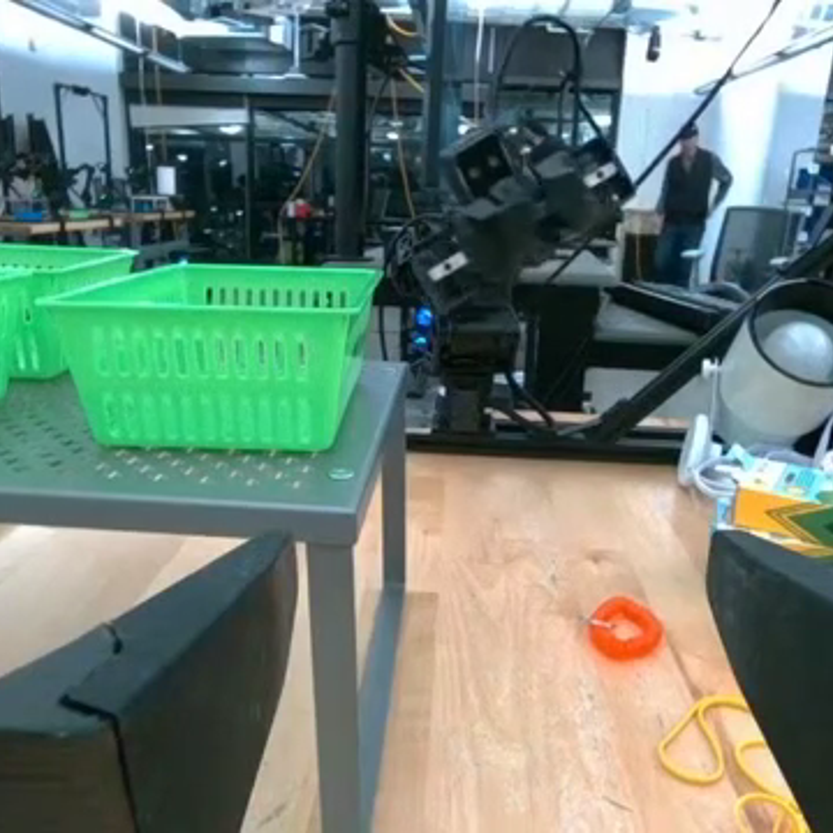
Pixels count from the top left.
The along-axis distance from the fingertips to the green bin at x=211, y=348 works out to 17 cm.
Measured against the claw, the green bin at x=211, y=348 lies left.
